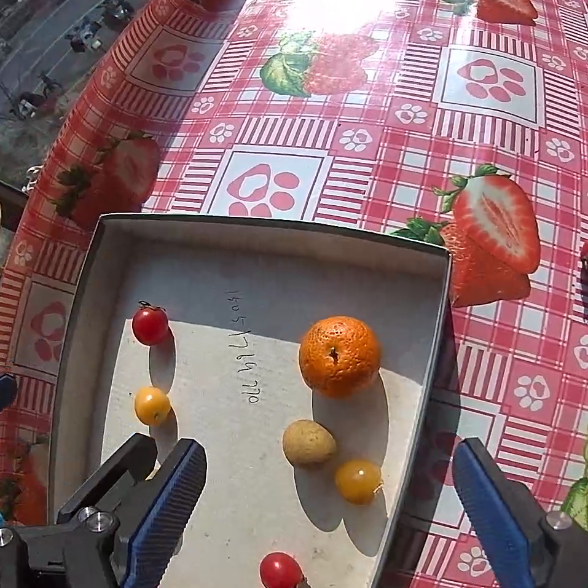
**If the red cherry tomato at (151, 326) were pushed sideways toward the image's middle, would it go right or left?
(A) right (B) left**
A

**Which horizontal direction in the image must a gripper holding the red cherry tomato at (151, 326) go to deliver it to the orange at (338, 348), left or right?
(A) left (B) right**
B

